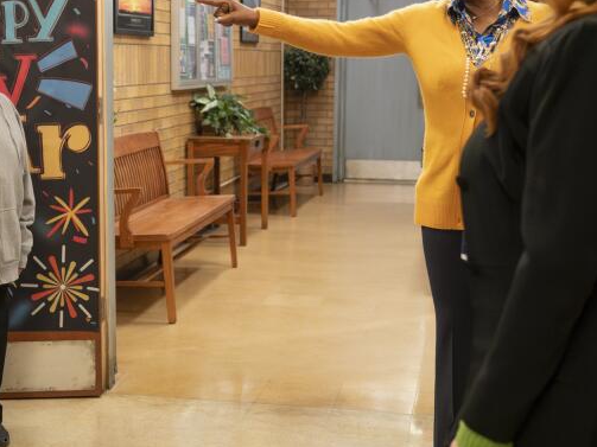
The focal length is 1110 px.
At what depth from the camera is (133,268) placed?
23.2 feet

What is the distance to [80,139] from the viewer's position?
14.1ft

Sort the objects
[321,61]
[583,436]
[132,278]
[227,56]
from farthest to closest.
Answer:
[321,61]
[227,56]
[132,278]
[583,436]

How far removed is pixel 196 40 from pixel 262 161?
130cm

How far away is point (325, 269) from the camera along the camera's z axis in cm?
739

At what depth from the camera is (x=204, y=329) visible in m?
5.72

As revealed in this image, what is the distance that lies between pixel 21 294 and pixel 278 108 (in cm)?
813

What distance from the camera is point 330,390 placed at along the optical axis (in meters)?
4.68

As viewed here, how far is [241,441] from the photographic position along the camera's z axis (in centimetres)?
401

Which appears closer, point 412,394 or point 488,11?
point 488,11

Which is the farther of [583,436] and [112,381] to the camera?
[112,381]

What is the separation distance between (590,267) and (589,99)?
0.69ft

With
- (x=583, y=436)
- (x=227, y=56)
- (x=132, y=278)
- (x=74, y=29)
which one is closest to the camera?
(x=583, y=436)

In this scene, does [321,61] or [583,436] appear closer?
[583,436]

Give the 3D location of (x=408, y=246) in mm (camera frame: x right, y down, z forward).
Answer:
(812, 171, 8406)

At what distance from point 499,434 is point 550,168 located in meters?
0.35

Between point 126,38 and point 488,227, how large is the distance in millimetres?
5452

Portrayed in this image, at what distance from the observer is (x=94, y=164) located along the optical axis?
431cm

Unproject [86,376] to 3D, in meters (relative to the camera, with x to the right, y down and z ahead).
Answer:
(-0.87, 0.62, 4.45)

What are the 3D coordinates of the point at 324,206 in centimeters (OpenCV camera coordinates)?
(24, -16, 1060)

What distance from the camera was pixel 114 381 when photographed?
4657mm

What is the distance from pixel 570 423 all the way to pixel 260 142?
8.38m

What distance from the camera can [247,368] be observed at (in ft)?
16.4
